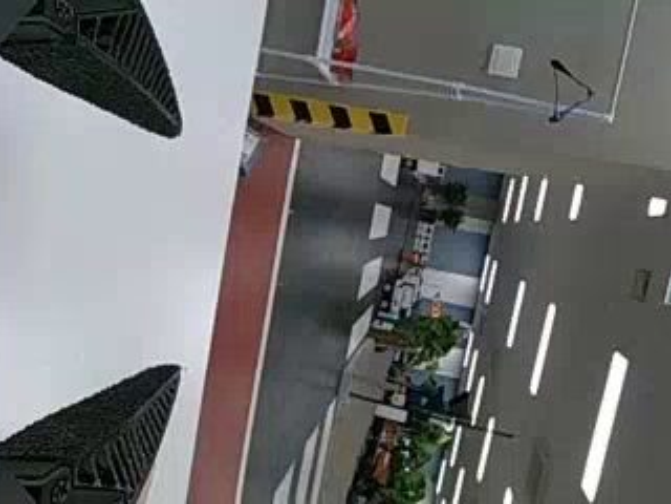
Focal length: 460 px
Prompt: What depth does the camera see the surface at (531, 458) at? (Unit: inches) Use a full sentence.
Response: The depth of the surface at (531, 458) is 225.4 inches.

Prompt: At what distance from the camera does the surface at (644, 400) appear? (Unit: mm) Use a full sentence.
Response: From where the picture was taken, the surface at (644, 400) is about 3149 millimeters away.

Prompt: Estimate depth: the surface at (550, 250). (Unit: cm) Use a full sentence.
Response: The depth of the surface at (550, 250) is 685.9 centimeters.

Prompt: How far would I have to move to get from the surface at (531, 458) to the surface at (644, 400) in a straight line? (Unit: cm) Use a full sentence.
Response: Between the surface at (531, 458) and the surface at (644, 400), the distance is 305.0 centimeters.

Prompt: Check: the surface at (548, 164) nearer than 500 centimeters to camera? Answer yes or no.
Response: Yes

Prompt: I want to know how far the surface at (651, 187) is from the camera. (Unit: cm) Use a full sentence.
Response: The surface at (651, 187) is at a depth of 211.7 centimeters.

